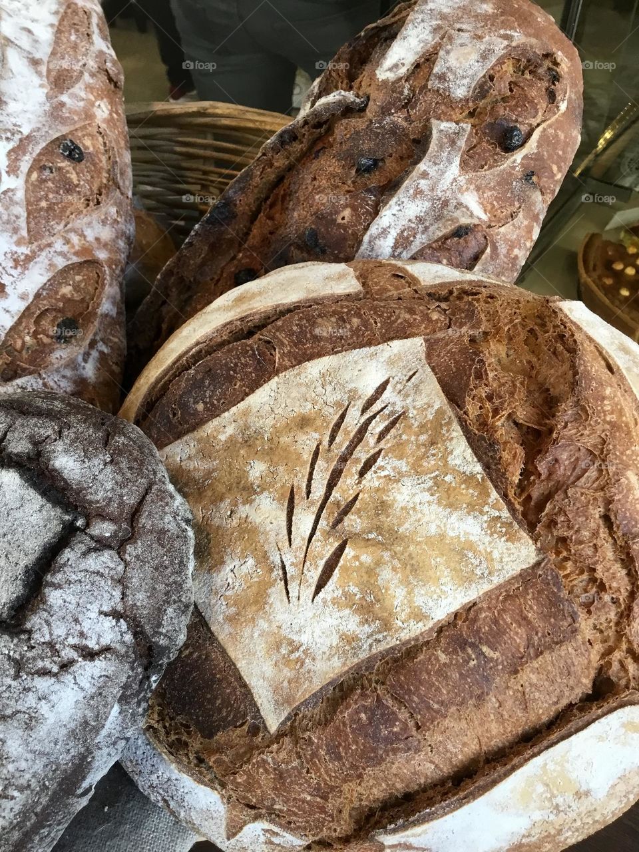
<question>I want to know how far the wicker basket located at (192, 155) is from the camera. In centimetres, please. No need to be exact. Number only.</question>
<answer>66</answer>
